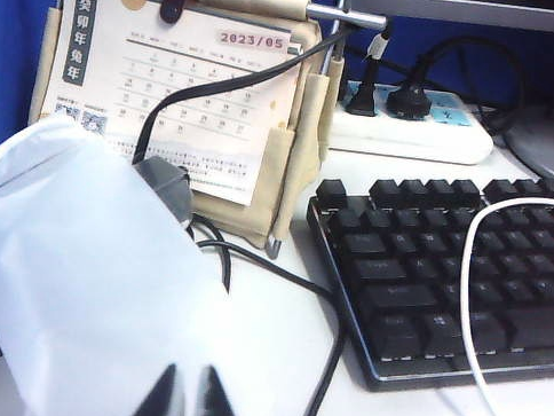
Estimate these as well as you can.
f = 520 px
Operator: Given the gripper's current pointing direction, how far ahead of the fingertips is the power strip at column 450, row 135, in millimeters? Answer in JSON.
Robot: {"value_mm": 353}
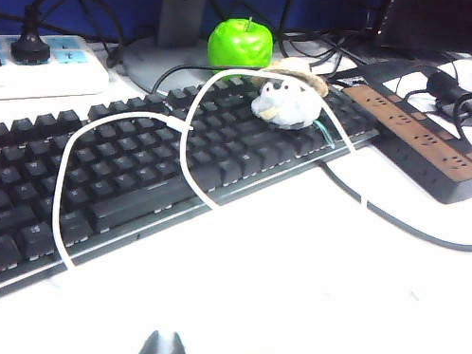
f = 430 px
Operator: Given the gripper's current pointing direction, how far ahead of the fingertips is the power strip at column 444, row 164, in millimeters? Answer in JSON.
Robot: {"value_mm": 330}
